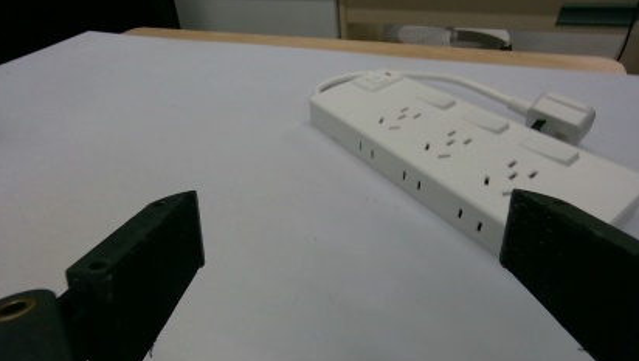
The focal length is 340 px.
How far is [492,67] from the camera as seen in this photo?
34.8 centimetres

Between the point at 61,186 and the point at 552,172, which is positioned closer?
the point at 552,172

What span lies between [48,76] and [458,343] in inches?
22.76

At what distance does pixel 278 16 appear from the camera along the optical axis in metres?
1.528

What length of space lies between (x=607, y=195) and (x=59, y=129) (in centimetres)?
44.9

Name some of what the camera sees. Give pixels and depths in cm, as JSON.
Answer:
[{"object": "strip", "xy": [459, 154], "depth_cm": 20.8}, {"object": "white plug", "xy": [560, 115], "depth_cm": 22.1}]

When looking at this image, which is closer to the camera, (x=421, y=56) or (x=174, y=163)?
(x=174, y=163)

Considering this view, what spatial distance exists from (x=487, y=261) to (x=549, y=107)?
0.124m

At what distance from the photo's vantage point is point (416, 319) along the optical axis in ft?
0.518

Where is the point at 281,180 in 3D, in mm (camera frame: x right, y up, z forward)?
(-27, 0, 245)

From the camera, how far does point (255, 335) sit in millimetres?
160

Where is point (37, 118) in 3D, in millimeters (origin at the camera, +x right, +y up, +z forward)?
(-305, 67, 364)

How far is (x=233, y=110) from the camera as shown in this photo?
0.333m

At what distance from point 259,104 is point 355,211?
176 millimetres

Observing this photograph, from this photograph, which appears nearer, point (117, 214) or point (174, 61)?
point (117, 214)

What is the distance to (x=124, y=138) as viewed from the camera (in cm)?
31.3

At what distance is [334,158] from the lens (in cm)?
25.8

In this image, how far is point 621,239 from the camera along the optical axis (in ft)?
0.216
